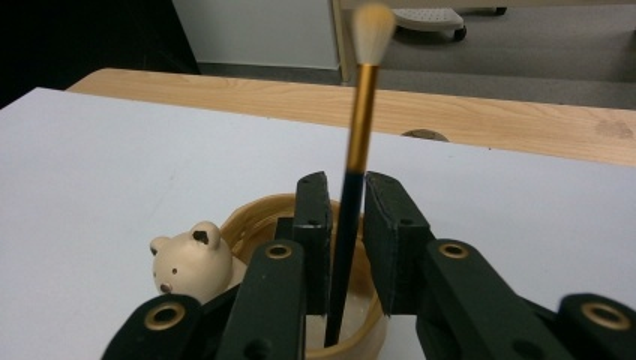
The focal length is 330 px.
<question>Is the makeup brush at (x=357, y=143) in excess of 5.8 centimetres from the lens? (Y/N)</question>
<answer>Y</answer>
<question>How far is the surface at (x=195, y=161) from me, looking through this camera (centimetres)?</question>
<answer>30.0</answer>
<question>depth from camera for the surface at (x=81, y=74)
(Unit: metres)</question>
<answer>1.200</answer>
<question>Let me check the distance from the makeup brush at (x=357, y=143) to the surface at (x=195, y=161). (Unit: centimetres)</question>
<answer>24.3</answer>
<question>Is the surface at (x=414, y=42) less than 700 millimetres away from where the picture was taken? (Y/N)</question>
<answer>N</answer>
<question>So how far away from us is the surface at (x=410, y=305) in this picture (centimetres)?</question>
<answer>7.8</answer>
